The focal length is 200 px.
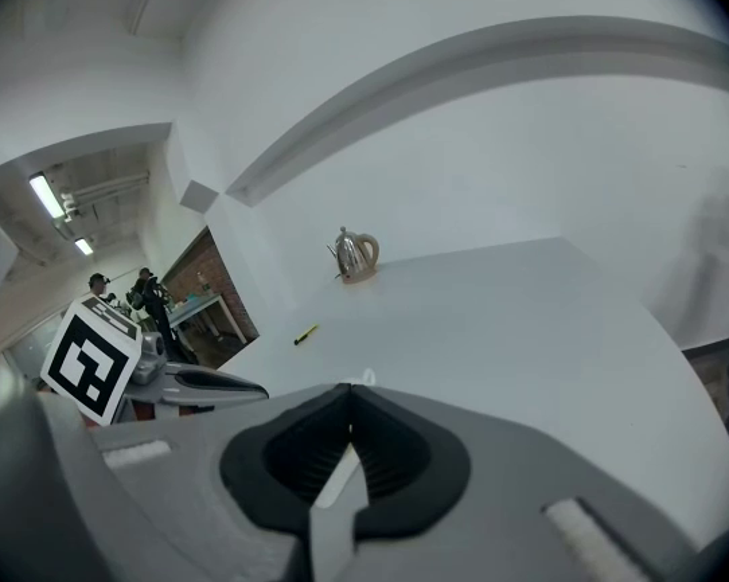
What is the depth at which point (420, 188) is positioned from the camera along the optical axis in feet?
2.433

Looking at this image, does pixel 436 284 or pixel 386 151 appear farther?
pixel 386 151

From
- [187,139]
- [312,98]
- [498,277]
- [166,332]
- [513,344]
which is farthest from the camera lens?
[166,332]

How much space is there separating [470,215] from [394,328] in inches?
22.02

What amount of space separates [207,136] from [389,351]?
62.24 inches

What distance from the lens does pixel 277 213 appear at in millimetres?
1114

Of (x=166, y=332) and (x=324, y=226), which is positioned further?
(x=166, y=332)

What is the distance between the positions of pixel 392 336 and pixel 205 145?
5.077 feet

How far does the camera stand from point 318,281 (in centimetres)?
123.3

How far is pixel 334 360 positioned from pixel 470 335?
27.3cm

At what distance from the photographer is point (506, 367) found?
26.4 centimetres

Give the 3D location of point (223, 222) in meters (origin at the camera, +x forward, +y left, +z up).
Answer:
(1.137, 0.927, 0.456)

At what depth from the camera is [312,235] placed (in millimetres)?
1083

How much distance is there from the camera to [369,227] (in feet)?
3.016

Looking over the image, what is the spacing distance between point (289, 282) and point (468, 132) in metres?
1.297

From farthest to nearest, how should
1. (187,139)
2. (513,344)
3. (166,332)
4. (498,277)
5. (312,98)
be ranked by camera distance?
(166,332) > (187,139) > (312,98) > (498,277) > (513,344)

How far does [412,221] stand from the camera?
822 millimetres

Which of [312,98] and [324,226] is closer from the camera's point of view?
[312,98]

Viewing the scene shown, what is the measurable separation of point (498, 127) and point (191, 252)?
3.194m

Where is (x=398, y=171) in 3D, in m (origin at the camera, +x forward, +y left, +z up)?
(0.741, -0.142, 0.475)

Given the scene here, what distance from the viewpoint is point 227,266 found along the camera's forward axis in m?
1.349

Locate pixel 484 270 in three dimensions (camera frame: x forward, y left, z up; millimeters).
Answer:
(563, -357, 58)

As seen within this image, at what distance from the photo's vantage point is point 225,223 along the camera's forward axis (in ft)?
3.728
